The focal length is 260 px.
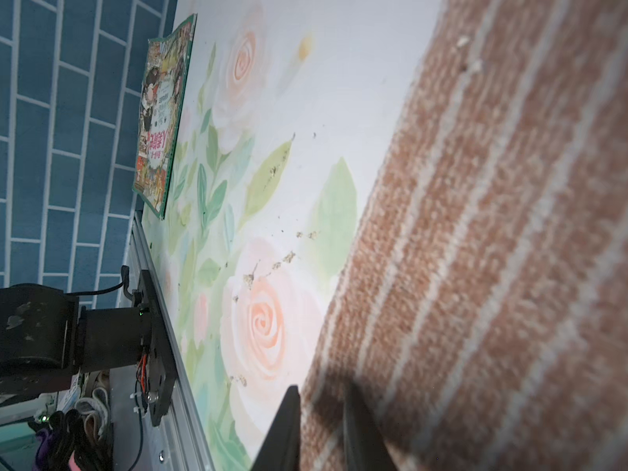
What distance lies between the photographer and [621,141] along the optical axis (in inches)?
2.01

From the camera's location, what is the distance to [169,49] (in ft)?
1.187

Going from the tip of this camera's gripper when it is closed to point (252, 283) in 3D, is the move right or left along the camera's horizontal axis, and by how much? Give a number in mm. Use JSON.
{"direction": "left", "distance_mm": 37}

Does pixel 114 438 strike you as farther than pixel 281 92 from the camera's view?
Yes

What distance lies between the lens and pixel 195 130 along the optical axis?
26.4 cm

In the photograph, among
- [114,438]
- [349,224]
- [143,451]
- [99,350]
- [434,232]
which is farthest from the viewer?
[114,438]

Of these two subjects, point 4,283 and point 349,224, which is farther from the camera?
point 4,283

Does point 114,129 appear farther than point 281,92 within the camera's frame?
Yes

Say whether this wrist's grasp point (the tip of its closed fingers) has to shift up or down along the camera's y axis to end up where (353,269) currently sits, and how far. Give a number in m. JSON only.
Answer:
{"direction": "up", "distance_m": 0.041}

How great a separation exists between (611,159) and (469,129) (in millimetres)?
29

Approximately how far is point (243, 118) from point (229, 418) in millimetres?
185

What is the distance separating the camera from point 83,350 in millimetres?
265

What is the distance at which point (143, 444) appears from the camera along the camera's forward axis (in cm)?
29.7

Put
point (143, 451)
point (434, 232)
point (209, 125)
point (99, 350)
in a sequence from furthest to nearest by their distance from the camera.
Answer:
point (143, 451) → point (99, 350) → point (209, 125) → point (434, 232)

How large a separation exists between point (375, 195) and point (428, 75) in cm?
3.8

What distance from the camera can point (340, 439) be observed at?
0.314 ft

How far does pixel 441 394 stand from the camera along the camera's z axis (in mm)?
72

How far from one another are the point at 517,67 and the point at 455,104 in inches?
0.57

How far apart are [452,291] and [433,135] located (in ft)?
0.140

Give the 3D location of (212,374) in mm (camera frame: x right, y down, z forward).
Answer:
(-73, 93, 187)

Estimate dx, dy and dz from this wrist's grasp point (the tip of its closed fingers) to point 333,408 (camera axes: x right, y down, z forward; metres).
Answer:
(0.007, 0.009, 0.006)

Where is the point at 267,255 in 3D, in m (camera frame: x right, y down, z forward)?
(-0.025, 0.011, 0.147)

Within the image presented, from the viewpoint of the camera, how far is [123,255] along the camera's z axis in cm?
55.0

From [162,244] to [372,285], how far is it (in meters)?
0.308

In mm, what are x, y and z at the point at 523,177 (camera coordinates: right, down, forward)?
(48, -12, 61)

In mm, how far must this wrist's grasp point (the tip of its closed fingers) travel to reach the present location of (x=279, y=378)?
40

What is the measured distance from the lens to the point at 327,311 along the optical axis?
10.8 cm
